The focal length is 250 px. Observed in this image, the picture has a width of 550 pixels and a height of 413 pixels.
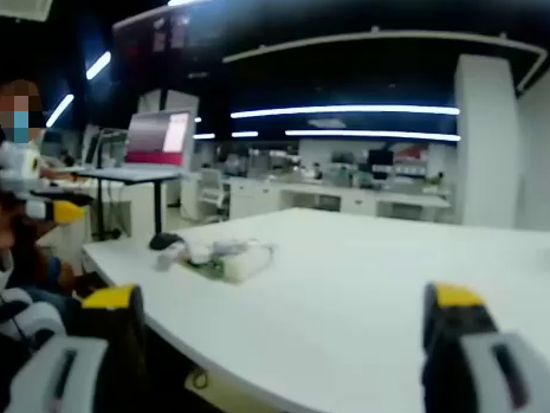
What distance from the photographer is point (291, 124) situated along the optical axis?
5.229m

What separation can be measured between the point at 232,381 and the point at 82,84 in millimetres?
6151

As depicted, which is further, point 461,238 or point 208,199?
point 208,199

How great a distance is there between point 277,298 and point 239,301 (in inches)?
2.55

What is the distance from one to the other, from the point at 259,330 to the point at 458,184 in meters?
3.374

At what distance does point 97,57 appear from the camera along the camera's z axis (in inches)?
113.18

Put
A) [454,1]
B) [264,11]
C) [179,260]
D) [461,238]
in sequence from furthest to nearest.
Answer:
[264,11] > [454,1] > [461,238] > [179,260]

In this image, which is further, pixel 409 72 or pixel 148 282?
pixel 409 72

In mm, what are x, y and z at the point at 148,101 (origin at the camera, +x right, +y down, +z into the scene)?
(-2765, -2194, 4495)

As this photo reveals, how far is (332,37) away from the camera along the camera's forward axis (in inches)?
98.16

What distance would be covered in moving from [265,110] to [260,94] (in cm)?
42.2

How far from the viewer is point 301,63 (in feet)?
11.683

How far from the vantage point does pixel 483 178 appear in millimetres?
2077

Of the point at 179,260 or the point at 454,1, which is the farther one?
the point at 454,1

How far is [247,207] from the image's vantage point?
11.269 ft

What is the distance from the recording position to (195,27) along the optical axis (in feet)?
2.319

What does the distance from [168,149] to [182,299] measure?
2.216ft

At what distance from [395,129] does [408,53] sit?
2338 mm

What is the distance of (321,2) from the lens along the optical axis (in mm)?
1957

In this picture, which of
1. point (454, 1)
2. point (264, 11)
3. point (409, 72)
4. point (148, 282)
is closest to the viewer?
point (148, 282)

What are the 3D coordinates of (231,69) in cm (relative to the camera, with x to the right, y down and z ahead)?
(-84.2, -253.2, 406.0)

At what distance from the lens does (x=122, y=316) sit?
7.6 cm

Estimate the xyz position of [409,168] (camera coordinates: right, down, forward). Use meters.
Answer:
(2.926, -0.771, 4.775)
